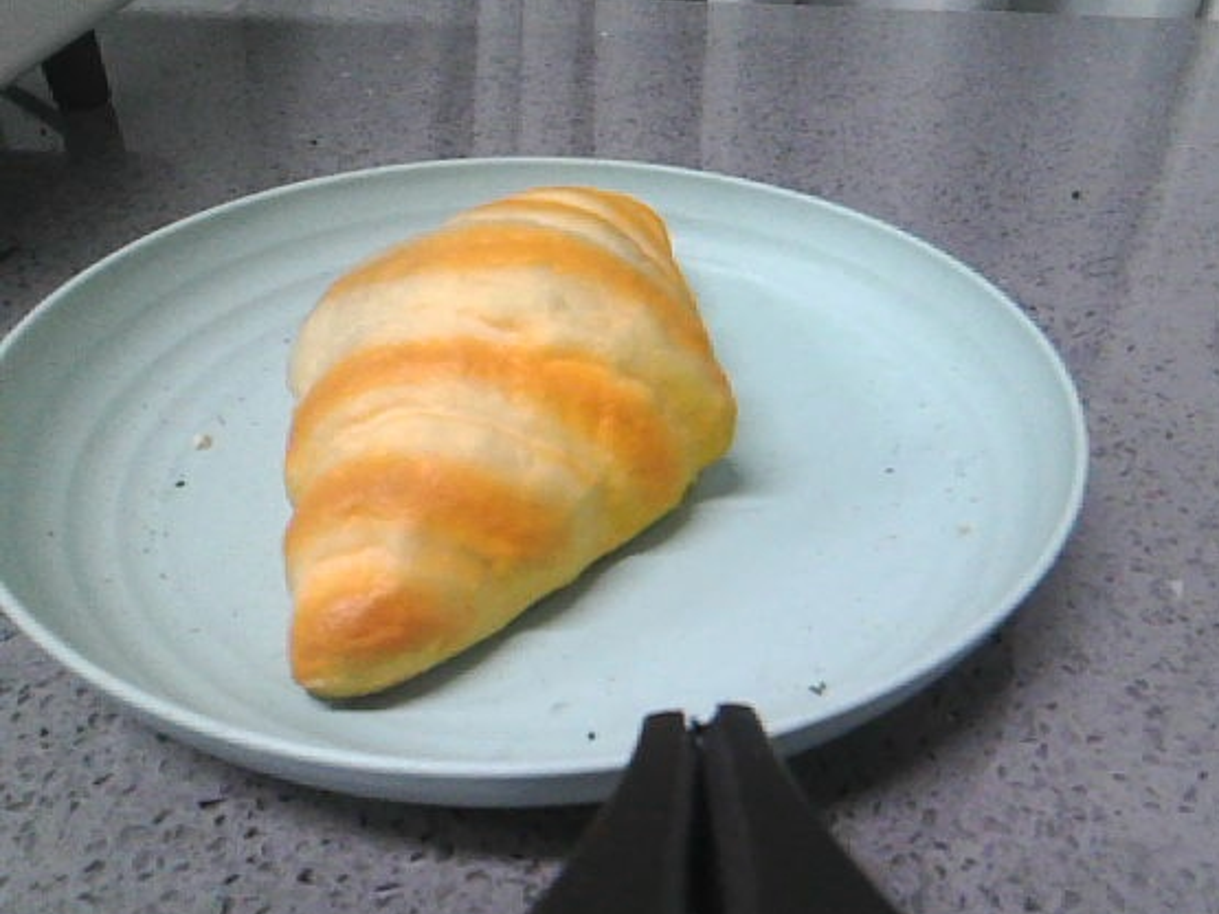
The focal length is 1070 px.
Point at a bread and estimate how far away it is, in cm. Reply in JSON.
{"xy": [510, 383], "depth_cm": 18.7}
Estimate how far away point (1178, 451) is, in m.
0.25
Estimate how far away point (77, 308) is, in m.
0.22
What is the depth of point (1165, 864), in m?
0.16
